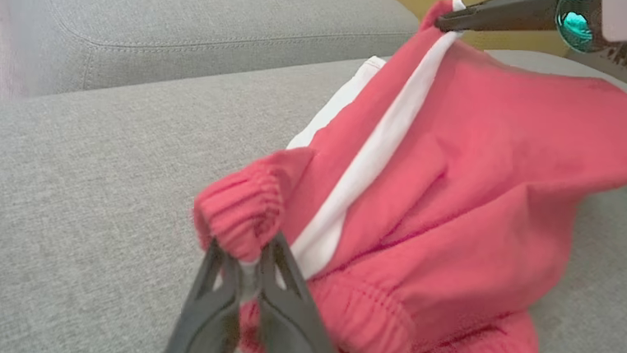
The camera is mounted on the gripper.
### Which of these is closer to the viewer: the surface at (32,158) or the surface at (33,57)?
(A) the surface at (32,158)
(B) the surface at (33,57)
A

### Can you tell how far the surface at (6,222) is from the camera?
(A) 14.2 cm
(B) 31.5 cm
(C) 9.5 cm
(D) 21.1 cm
A

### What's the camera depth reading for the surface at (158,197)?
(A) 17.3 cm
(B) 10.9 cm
A

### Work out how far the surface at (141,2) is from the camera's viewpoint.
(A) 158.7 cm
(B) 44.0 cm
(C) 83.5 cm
B

